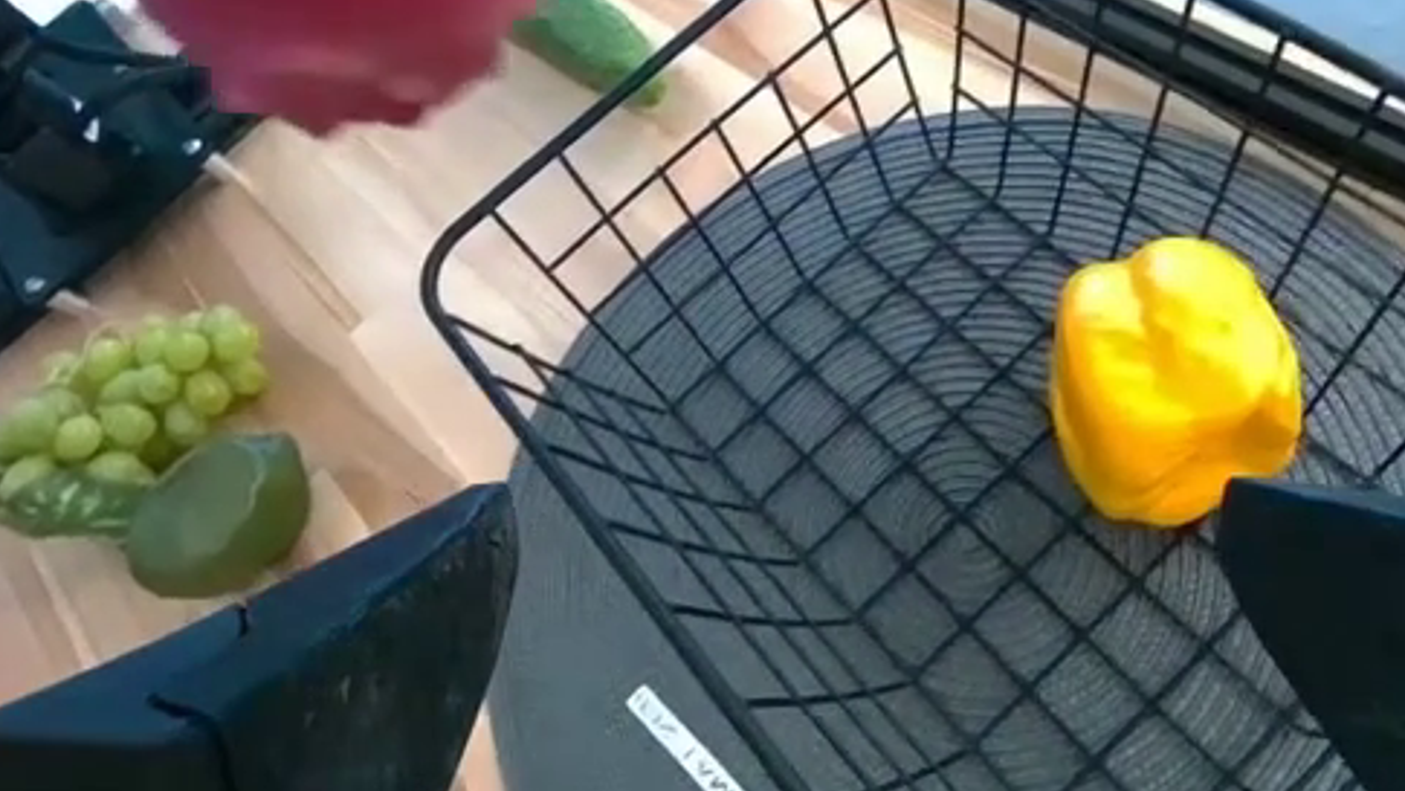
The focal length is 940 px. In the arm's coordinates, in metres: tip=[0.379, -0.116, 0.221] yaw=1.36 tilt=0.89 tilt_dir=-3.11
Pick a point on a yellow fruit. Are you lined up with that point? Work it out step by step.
Yellow fruit: pixel (1174, 381)
Spot straight below the gripper: (1020, 740)
Gap right in the picture ≈ 0.058 m
Gap up in the picture ≈ 0.087 m
Picture right, in the arm's axes = (cos(yaw), sin(yaw)) = (cos(1.36), sin(1.36)) = (0.209, 0.978)
Picture up, in the arm's axes = (-sin(yaw), cos(yaw)) = (-0.978, 0.209)
Move = gap right * picture right + gap up * picture up = 0.058 * (0.209, 0.978) + 0.087 * (-0.978, 0.209) = (-0.073, 0.075) m
Goal = tip + move = (0.379, -0.116) + (-0.073, 0.075) = (0.306, -0.041) m
Length of the move = sqrt((-0.073)^2 + 0.075^2) = 0.105 m
Lined up (within 0.02 m)? 0.105 >= 0.02, so no
